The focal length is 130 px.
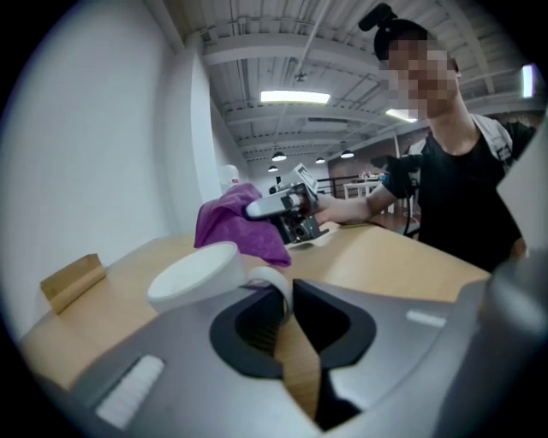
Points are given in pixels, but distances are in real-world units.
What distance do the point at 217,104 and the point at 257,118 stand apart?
1008mm

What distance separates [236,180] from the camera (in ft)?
5.45

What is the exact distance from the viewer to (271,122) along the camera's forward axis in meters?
3.36

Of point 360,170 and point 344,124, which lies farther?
point 360,170

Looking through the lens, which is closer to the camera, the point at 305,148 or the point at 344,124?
the point at 344,124

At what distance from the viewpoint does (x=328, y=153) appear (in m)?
5.13

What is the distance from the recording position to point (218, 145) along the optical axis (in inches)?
90.29

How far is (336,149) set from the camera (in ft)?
16.24

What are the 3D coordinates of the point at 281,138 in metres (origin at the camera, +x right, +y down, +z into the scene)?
(0.002, -2.843, 4.172)

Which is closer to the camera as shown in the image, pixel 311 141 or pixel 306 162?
pixel 311 141

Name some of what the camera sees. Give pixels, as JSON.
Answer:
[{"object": "mug", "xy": [193, 272]}]

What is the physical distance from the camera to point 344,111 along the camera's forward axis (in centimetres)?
287.1

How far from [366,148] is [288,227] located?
6.16 metres

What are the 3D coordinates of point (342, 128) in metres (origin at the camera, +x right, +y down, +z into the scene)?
(2.192, -3.166, 3.786)

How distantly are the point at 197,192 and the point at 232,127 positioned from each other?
3.49 meters

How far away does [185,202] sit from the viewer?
0.86 m

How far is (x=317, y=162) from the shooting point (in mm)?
5125

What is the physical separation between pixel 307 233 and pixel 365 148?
6.17 metres
